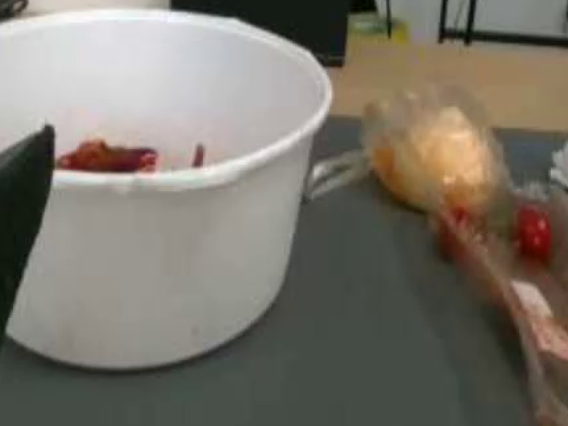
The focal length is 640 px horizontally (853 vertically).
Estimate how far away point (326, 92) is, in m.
0.356
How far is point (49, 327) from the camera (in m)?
0.300
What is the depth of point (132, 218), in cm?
27.0
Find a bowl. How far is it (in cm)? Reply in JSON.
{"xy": [154, 267], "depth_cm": 28.5}
